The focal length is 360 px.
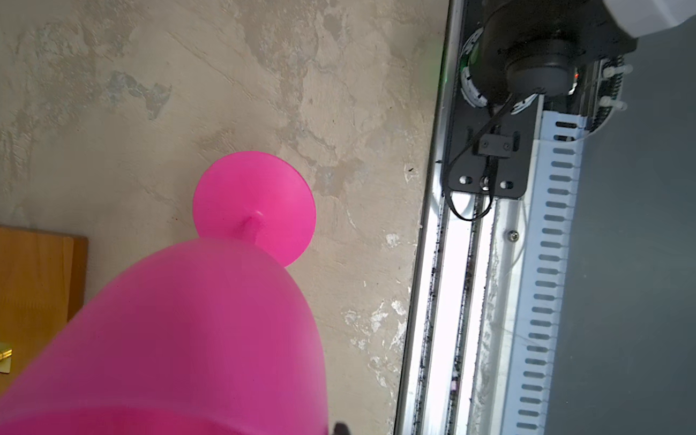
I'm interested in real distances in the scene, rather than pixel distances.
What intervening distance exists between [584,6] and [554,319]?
9.69 inches

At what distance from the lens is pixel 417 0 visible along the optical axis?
1.084 ft

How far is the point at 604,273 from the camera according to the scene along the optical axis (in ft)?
1.095

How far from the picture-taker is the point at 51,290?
0.961ft

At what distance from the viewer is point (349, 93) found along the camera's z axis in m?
0.327

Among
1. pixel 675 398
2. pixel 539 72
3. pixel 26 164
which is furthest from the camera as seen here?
pixel 675 398

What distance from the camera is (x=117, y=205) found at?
1.037 feet

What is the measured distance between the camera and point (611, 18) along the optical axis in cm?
18.1

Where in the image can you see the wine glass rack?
(2, 291)

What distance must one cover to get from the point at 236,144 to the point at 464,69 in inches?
8.08

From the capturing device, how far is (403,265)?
1.071 ft

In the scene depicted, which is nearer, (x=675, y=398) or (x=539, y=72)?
(x=539, y=72)

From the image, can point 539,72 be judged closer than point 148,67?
Yes

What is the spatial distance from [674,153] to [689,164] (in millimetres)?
16

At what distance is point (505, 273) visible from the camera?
0.330 m

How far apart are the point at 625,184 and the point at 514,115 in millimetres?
116

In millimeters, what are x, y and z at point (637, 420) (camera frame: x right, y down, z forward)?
(259, 171, 332)

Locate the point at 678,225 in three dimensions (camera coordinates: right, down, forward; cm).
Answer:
(28.9, 0.8, 33.7)
